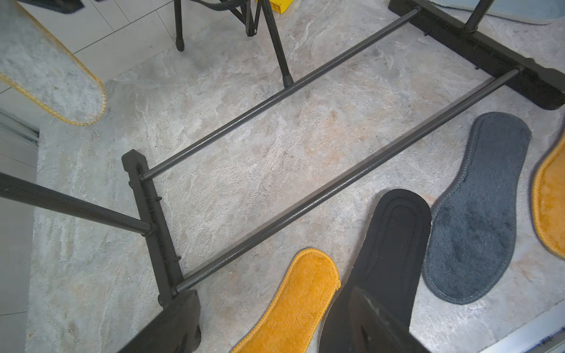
Depth estimate for the insole at (387, 267), please.
Answer: 23.0cm.
Q: lateral offset of the insole at (387, 267) from the end effector's fingertips.
Answer: Right 13.2cm.
